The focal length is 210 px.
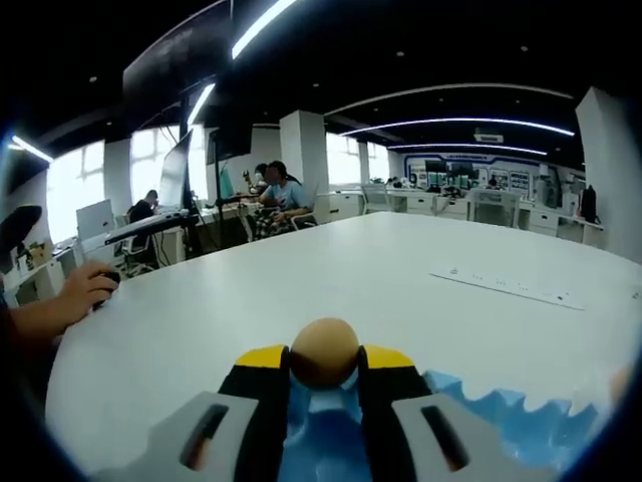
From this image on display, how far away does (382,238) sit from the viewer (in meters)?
0.521

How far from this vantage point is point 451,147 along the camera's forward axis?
14.821 feet

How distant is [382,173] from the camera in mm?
5332

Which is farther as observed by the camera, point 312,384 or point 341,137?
point 341,137

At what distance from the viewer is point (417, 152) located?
5227 mm

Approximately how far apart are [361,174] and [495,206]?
4.357 meters

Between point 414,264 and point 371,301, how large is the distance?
0.468 feet

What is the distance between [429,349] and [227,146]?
1918 mm

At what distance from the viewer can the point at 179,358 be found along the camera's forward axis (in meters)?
0.153

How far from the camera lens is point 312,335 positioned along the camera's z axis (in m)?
0.102

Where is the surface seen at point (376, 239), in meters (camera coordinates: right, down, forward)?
(0.129, -0.024, 0.510)

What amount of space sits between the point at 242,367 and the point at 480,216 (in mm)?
1981

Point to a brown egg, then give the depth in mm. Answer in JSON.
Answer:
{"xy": [323, 352], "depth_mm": 95}

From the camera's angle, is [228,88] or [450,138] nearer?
[228,88]

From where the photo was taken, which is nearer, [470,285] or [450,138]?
[470,285]

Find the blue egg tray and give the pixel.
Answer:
[522,427]

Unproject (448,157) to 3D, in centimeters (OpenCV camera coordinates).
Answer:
(343.2, -253.6, 469.2)

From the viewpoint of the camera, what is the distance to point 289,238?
0.581m

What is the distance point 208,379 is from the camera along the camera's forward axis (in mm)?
136
